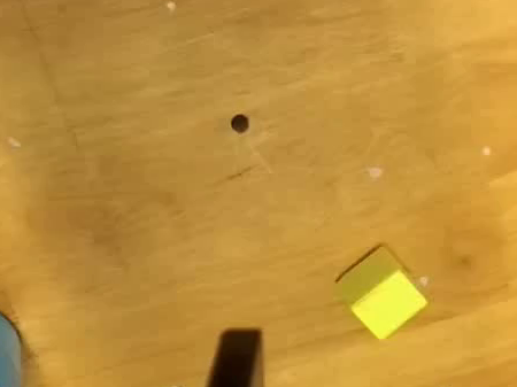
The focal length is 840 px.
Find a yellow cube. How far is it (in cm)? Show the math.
Location: (380, 294)
Edge pixels: (357, 263), (405, 323)
Size in the image = sqrt((405 - 357)^2 + (323 - 263)^2) = 77 px
Physical size ≈ 4.2 cm
Depth = focal length * physical size / size in the image = 840 * 4.2 / 77 = 45.8 cm
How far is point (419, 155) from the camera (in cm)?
44.7
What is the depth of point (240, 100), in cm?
41.9
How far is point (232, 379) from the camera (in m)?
0.133
